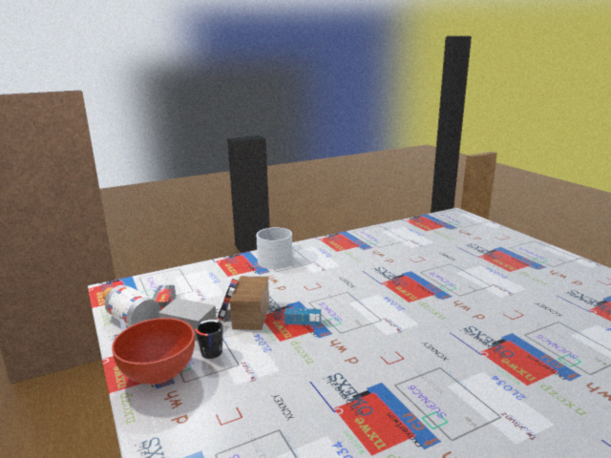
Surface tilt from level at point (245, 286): 0°
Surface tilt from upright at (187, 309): 90°
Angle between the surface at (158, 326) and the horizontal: 84°
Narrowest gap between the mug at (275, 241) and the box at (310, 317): 22.6cm
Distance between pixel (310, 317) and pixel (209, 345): 20.7cm
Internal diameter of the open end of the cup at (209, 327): 4.1cm
